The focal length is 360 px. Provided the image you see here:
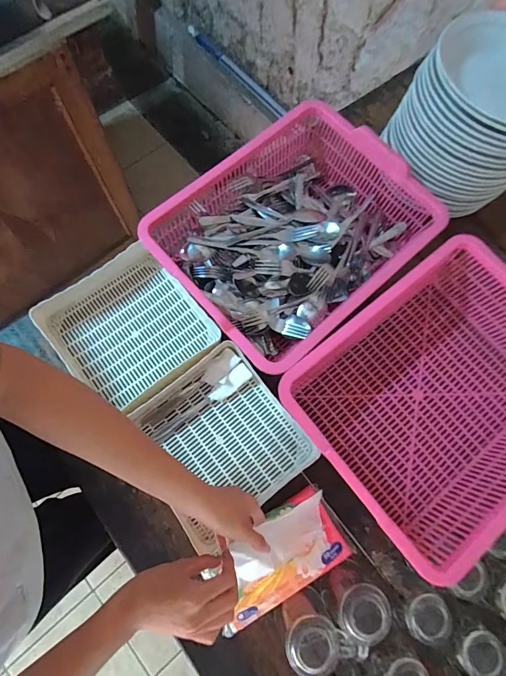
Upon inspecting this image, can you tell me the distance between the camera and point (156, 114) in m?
1.625

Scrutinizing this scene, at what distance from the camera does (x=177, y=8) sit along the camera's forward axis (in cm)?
154.0

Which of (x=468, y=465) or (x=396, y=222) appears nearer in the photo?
(x=468, y=465)

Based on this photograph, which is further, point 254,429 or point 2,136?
point 2,136

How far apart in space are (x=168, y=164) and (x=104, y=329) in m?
1.316

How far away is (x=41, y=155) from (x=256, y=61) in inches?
41.47

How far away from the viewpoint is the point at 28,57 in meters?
0.634

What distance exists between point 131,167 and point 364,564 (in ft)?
5.409

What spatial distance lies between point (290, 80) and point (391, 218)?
1055mm

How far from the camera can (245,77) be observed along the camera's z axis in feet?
4.767

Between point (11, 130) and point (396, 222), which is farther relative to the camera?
point (11, 130)

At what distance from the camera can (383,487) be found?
540mm

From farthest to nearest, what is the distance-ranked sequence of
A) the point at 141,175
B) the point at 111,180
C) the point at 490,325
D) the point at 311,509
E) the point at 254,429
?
the point at 141,175 → the point at 111,180 → the point at 490,325 → the point at 254,429 → the point at 311,509

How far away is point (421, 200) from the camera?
1.922ft

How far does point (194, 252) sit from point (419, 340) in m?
0.407

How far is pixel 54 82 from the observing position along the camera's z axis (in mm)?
689

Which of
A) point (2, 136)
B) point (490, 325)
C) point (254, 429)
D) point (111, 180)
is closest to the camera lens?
point (254, 429)

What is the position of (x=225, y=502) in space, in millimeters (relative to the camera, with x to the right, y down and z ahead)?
(-31, 181, 391)

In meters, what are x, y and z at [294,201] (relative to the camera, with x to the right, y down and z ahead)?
(0.071, -0.234, 0.611)

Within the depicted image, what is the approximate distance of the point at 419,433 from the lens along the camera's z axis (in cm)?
56.5

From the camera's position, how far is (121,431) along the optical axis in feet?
1.116

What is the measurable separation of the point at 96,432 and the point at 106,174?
2.808ft

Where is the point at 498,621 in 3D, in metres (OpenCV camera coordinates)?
(0.323, 0.372, 0.478)
